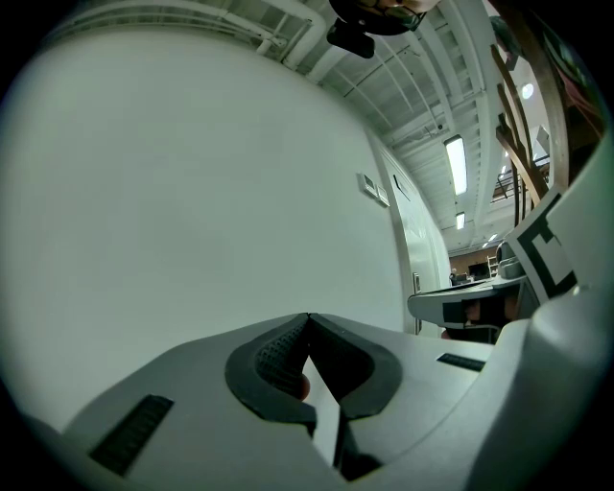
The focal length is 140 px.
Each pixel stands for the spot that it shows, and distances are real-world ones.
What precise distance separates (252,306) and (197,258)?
10.3 centimetres

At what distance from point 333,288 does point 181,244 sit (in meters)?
0.28

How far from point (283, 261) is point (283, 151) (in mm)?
261

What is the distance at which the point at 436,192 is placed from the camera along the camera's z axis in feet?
7.15

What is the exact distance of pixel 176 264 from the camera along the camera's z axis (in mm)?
147

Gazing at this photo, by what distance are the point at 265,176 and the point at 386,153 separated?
4.094ft

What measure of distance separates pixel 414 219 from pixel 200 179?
1.33 meters

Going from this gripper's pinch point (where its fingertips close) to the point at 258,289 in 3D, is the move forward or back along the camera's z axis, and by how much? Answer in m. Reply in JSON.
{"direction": "forward", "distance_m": 0.096}

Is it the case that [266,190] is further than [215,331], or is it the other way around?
[266,190]

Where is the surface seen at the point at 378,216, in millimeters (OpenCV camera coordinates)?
(278, -115, 542)

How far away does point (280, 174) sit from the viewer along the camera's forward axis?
0.29 meters

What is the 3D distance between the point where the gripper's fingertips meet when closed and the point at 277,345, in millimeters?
46

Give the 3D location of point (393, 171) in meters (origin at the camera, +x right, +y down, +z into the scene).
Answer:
(0.699, -0.610, 1.021)

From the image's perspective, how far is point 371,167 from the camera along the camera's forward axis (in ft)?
2.20

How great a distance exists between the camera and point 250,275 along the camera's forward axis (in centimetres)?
20.4

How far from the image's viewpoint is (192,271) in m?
0.16

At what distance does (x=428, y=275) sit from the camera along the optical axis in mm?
949

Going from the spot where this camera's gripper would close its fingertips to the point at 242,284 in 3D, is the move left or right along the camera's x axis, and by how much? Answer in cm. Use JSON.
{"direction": "left", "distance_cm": 10.4}

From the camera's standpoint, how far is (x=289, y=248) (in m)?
0.26

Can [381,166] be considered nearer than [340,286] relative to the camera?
No

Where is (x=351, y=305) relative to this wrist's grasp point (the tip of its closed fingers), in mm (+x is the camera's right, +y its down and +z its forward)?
(93, 92, 214)

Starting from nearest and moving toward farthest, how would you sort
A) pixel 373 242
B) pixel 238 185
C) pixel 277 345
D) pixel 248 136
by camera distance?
1. pixel 277 345
2. pixel 238 185
3. pixel 248 136
4. pixel 373 242

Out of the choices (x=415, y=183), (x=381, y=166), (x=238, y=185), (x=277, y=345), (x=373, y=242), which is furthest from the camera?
(x=415, y=183)

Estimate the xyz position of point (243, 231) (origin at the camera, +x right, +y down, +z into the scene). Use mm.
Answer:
(-102, -21, 213)

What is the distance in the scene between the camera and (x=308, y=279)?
26.6cm

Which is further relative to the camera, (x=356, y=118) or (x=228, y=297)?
(x=356, y=118)

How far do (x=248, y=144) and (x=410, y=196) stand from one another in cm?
140.1
